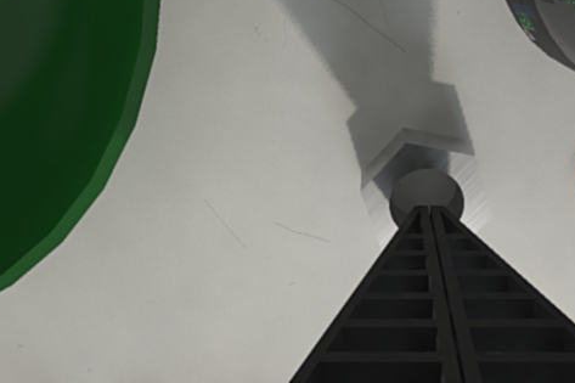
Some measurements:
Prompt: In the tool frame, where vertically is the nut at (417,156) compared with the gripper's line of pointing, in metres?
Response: 0.019 up

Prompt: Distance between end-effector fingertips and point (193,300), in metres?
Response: 0.082

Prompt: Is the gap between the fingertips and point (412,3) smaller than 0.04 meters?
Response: no

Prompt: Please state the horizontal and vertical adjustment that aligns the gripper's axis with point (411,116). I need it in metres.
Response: 0.005 left / 0.025 up

